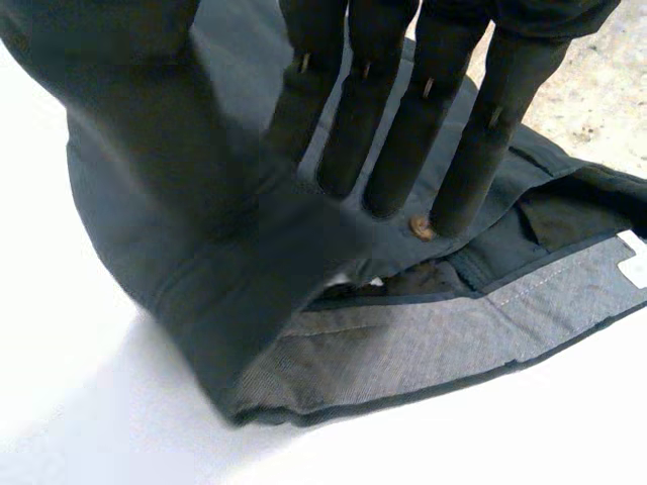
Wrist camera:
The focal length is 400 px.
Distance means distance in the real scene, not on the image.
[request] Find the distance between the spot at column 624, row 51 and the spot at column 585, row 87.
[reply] The distance of the spot at column 624, row 51 from the spot at column 585, row 87 is about 2.4 inches.
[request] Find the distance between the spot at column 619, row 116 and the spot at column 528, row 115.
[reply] The distance of the spot at column 619, row 116 from the spot at column 528, row 115 is about 4.8 inches.
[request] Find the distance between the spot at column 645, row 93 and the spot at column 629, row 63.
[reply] The distance of the spot at column 645, row 93 from the spot at column 629, row 63 is about 1.9 inches.
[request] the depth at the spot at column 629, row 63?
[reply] Seen from the camera, the spot at column 629, row 63 lies at a depth of 22.2 inches.
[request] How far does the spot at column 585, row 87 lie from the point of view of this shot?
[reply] Seen from the camera, the spot at column 585, row 87 lies at a depth of 23.6 inches.
